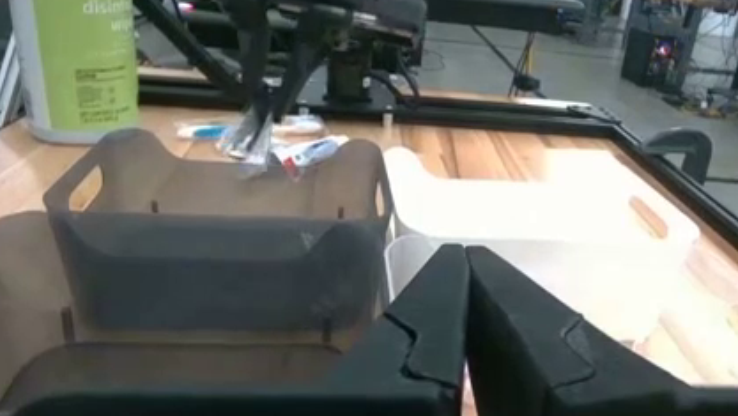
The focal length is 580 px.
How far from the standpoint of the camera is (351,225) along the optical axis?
333 millimetres

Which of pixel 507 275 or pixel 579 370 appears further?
pixel 507 275

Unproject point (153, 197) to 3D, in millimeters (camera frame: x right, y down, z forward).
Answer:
(-167, -9, 462)

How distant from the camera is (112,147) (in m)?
0.43

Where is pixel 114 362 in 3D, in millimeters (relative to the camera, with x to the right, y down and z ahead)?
(-145, 87, 347)

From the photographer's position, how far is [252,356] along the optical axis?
359 mm

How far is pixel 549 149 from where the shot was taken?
2.316 feet

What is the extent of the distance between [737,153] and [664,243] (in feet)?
11.65

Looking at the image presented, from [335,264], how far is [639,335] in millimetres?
215

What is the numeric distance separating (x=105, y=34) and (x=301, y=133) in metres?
0.23

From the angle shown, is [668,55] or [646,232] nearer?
[646,232]

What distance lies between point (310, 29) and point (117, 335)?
22.5cm

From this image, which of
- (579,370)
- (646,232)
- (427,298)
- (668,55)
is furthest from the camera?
(668,55)

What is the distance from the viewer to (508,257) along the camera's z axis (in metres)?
0.34

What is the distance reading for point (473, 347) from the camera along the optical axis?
0.09m

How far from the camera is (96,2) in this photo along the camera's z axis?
0.55 meters

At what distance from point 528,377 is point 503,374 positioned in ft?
0.04

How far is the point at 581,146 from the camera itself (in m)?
0.73

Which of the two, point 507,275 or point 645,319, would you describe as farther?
point 645,319

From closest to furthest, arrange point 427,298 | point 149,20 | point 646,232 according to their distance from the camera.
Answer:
1. point 427,298
2. point 646,232
3. point 149,20

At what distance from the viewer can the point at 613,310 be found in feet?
1.20

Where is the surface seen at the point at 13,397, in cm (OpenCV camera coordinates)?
(-18.1, 9.6, 31.7)

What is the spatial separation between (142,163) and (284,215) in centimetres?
11.4
